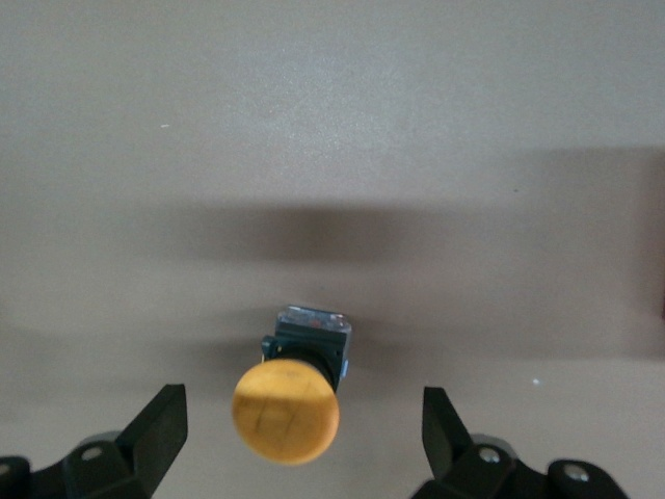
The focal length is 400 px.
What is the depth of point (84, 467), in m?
0.100
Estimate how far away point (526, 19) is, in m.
0.186
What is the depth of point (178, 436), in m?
0.142
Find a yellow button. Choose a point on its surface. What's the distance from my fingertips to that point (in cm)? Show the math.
Where the fingertips would meet: pixel (308, 397), depth ~ 16.4 cm
Yellow button: pixel (285, 404), depth ~ 13.5 cm
Forward = object depth - fingertip depth = 13.5 - 16.4 = -2.9 cm
Right of the fingertips ~ -0.6 cm
Down from the fingertips ~ -0.8 cm
Straight-line distance = sqrt(forward**2 + right**2 + down**2) = sqrt((-2.9)**2 + (-0.6)**2 + (-0.8)**2) = 3.1 cm
